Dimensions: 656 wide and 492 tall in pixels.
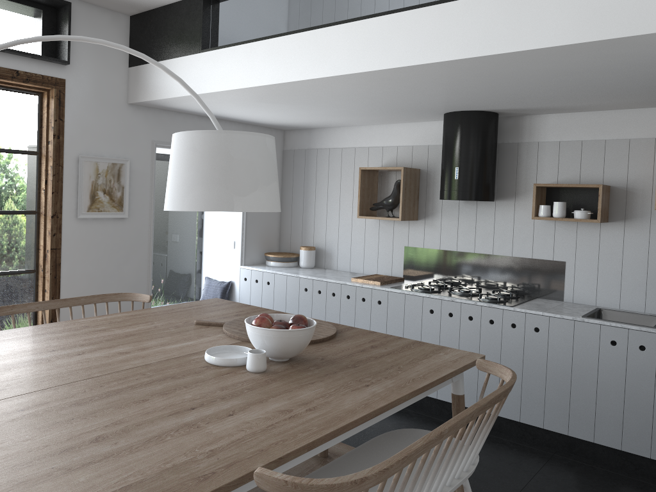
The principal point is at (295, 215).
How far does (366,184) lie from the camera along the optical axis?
16.7 ft

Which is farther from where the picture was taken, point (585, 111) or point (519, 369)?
point (585, 111)

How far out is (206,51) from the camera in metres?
3.92

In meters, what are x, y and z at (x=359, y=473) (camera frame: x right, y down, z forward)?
(0.15, 0.61, 1.34)

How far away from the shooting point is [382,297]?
14.9ft

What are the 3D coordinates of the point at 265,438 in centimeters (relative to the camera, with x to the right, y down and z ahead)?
(-9, 65, 166)

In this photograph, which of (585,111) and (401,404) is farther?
(585,111)

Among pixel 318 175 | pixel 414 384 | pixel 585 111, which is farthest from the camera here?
pixel 318 175

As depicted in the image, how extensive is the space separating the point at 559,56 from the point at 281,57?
62.2 inches

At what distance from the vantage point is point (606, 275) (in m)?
4.02

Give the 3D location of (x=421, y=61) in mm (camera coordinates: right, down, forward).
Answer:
(635, -782, 2865)

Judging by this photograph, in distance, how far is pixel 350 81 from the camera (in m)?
3.34

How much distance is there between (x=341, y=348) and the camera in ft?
8.75

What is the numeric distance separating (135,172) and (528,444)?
11.6ft

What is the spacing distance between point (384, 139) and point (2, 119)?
10.3ft

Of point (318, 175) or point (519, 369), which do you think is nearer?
point (519, 369)

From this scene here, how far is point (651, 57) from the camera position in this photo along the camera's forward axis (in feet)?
8.49

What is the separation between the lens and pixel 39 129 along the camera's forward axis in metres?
4.14

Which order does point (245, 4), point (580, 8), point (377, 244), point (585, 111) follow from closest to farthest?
point (580, 8), point (245, 4), point (585, 111), point (377, 244)

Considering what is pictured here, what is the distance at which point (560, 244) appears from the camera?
13.8 ft

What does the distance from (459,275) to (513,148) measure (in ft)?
3.66

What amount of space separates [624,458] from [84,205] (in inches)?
158

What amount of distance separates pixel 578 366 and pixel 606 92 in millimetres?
1717
